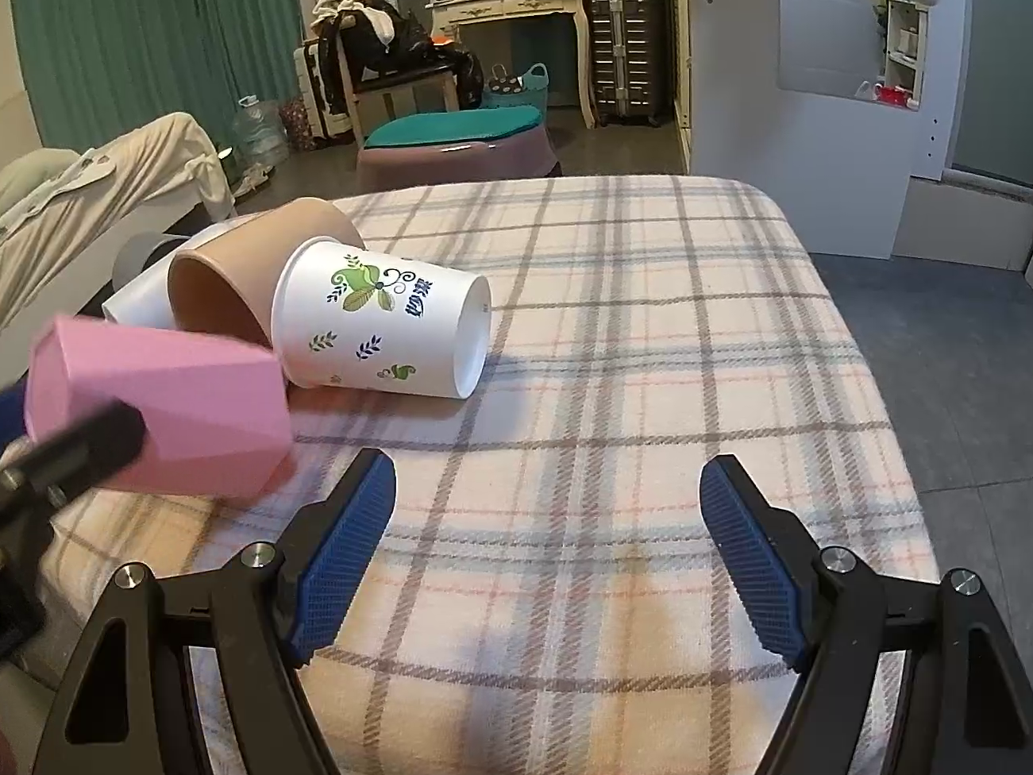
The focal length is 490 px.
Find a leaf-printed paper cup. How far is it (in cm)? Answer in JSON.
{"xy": [361, 319], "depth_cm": 18.1}
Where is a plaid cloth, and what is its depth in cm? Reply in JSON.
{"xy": [547, 649], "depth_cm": 12.5}
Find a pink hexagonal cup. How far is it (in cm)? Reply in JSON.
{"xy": [212, 405], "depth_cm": 13.2}
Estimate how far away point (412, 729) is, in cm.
10.4
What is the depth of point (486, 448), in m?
0.190
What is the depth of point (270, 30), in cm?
249.0
